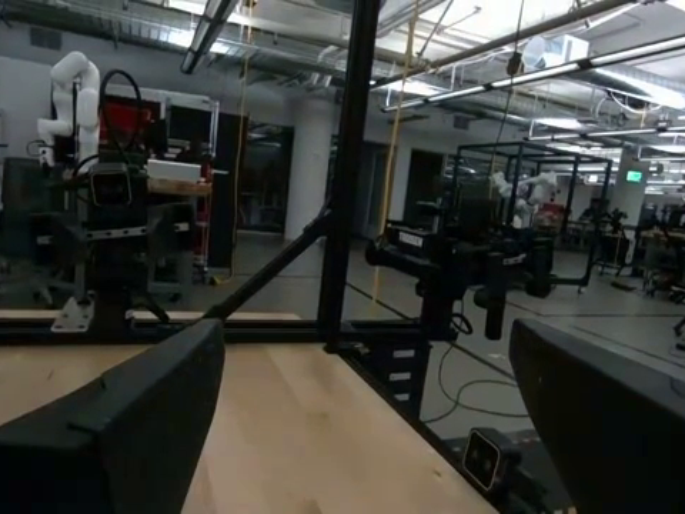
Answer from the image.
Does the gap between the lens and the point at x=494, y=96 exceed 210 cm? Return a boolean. true
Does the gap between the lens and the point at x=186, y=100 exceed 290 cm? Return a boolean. true
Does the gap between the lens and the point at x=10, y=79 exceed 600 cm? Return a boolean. false
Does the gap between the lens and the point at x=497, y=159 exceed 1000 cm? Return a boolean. false
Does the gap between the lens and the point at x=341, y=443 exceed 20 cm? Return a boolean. true
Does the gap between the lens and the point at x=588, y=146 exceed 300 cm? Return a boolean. true
